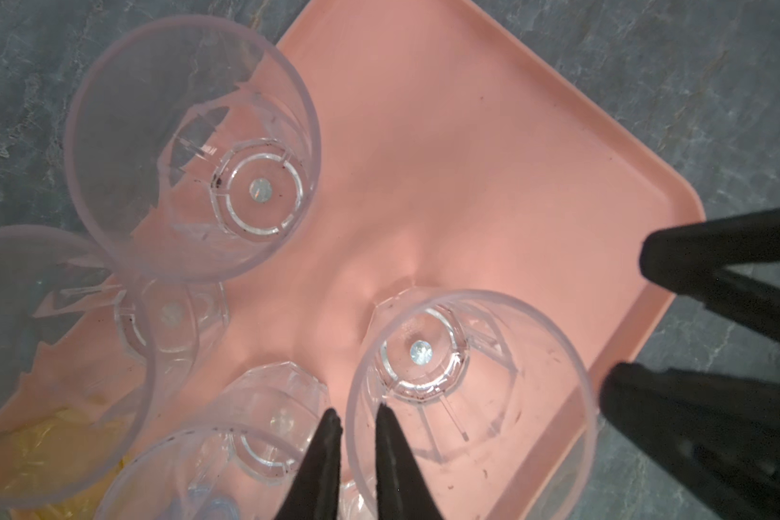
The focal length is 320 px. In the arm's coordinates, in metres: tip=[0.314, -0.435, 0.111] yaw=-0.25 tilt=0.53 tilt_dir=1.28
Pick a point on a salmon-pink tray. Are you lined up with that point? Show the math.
Salmon-pink tray: pixel (450, 121)
Where the gripper would land: (353, 340)
Gap right in the picture ≈ 0.062 m
Gap up in the picture ≈ 0.125 m
Picture right, in the arm's axes = (cos(yaw), sin(yaw)) = (cos(-0.25), sin(-0.25)) = (0.969, -0.247)
Picture up, in the arm's axes = (-sin(yaw), cos(yaw)) = (0.247, 0.969)
Move = gap right × picture right + gap up × picture up = 0.062 × (0.969, -0.247) + 0.125 × (0.247, 0.969) = (0.091, 0.106) m
New position = tip + move = (0.314, -0.435) + (0.091, 0.106) = (0.405, -0.329) m
Length of the move = √(0.091² + 0.106²) = 0.140 m
Lined up (within 0.02 m)? 0.140 ≥ 0.02, so no
